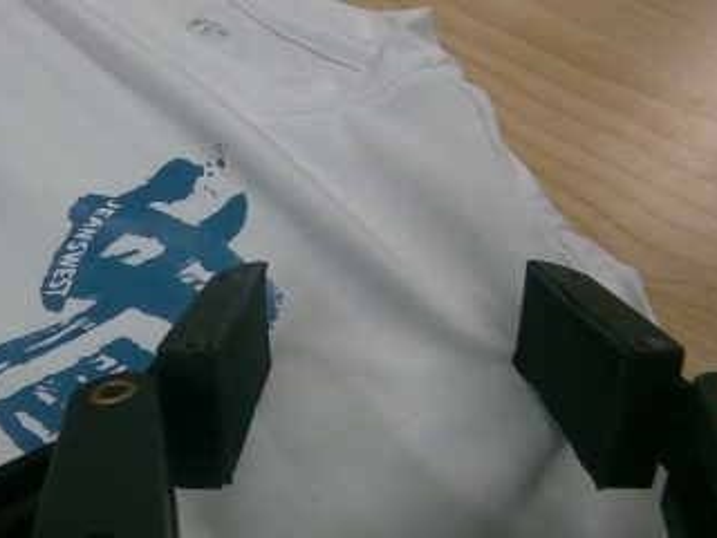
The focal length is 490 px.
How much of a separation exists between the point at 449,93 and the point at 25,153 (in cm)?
11.7

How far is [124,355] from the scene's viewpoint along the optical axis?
0.330ft

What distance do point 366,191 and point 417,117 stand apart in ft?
0.091

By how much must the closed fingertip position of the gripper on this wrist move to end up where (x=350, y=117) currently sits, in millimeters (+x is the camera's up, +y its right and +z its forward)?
(46, -10, 16)

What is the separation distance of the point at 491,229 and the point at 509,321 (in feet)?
0.067

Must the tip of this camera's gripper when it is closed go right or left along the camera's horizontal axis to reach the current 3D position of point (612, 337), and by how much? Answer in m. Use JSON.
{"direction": "right", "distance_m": 0.028}

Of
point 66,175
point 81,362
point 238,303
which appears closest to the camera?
point 238,303

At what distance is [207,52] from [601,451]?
150 mm

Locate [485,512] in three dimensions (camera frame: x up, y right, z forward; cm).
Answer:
(-4.1, 2.2, 8.3)

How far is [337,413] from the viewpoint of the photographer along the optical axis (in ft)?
0.300

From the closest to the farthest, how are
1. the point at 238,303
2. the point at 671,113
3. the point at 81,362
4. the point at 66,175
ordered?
the point at 238,303, the point at 81,362, the point at 66,175, the point at 671,113

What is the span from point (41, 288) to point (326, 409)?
70mm

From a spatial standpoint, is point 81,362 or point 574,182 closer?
point 81,362

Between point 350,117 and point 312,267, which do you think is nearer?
point 312,267

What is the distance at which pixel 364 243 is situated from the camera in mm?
103

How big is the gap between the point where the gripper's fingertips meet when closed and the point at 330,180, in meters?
0.031

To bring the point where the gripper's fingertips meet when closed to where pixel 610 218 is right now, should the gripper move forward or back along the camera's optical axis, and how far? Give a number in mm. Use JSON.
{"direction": "forward", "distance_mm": 19}

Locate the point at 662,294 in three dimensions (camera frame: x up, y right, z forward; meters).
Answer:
(-0.006, 0.076, 0.122)

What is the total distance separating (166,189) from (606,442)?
0.357ft

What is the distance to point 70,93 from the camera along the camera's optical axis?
0.147 m

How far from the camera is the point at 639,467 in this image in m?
0.069

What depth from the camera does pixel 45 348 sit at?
100 millimetres

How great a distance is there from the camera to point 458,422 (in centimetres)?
8.8

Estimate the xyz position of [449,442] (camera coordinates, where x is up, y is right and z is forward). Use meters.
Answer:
(-0.031, 0.016, 0.087)

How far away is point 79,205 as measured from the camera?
0.120m

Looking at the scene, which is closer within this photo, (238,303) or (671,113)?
(238,303)

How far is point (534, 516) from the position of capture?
0.083 metres
